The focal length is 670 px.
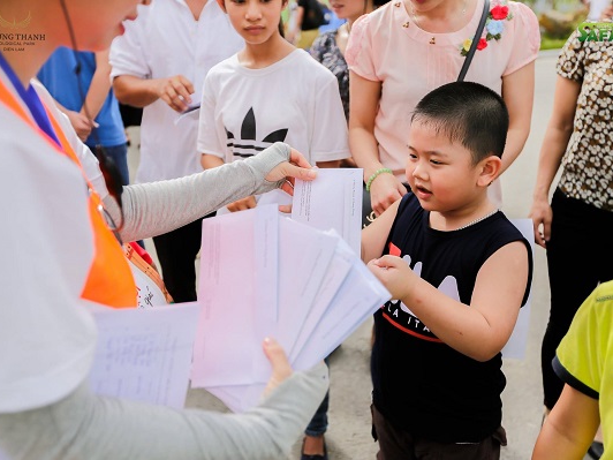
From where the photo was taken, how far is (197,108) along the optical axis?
7.49 ft

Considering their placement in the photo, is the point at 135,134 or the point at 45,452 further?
the point at 135,134

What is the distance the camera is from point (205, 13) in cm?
233

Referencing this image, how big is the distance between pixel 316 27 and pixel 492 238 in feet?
11.2

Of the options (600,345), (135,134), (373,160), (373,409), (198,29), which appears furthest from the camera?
(135,134)

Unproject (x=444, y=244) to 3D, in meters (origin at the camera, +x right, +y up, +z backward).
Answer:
(0.29, -0.03, -1.39)

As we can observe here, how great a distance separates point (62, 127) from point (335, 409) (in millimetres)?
1642

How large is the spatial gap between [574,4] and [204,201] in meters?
7.37

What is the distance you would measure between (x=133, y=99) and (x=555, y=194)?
1454 mm

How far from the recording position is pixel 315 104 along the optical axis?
6.58 ft

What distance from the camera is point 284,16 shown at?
2508 mm

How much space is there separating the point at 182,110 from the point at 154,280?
1.00 m

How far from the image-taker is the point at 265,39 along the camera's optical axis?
6.59 feet

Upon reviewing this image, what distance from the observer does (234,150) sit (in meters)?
2.05

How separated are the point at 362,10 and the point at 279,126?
680 mm

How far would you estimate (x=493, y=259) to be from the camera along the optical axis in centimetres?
130

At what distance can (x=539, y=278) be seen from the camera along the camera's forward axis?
3.42 metres

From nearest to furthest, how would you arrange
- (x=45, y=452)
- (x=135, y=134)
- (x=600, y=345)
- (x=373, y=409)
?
1. (x=45, y=452)
2. (x=600, y=345)
3. (x=373, y=409)
4. (x=135, y=134)

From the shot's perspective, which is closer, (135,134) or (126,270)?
(126,270)

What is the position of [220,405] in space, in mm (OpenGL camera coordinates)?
(-321, -655, -2500)

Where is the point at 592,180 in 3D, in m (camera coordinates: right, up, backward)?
(0.84, 0.15, -1.96)

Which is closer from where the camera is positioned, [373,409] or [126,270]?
[126,270]

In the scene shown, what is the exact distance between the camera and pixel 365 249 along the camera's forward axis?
1524 mm
